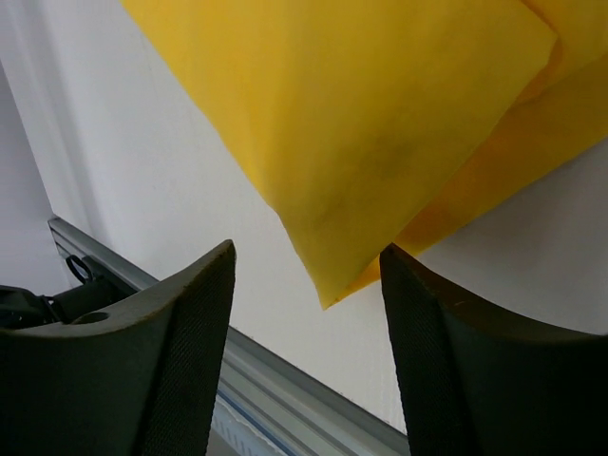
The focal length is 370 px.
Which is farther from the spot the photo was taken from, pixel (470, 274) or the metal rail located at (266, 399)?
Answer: metal rail located at (266, 399)
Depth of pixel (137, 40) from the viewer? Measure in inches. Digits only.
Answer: 10.9
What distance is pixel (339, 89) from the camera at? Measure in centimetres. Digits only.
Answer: 15.4
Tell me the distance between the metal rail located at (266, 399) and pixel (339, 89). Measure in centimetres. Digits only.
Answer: 23.7
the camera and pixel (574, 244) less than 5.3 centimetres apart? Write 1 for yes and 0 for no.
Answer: 0
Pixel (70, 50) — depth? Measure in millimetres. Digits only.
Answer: 366
